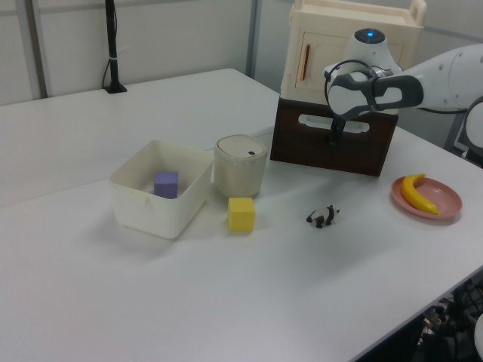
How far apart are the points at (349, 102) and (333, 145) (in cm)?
30.8
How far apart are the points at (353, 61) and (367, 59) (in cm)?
3.2
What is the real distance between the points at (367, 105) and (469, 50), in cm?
22.1
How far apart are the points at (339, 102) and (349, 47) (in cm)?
14.4
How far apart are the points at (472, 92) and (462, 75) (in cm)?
3.3
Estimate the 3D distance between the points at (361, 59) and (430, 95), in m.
0.249
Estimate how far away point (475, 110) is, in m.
0.685
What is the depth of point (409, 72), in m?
0.857
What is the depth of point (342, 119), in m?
1.218
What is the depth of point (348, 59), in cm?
106.6
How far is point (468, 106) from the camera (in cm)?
80.3
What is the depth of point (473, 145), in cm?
69.6
